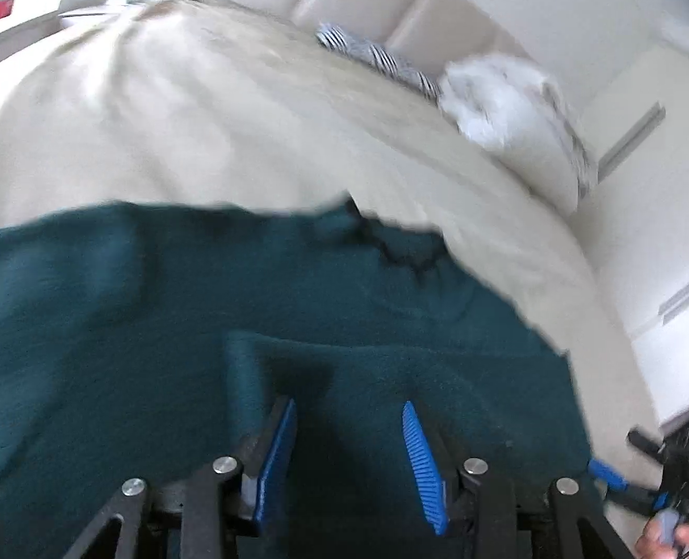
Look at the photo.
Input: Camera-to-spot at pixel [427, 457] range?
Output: 3.1 inches.
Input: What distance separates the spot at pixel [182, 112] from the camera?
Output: 9.9 inches.
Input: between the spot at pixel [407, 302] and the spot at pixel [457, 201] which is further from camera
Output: The spot at pixel [457, 201].
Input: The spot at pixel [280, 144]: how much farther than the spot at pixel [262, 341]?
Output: 5.8 inches.
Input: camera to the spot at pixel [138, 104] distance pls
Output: 9.0 inches.
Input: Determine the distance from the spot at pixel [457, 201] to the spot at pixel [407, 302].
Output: 11.9 inches.
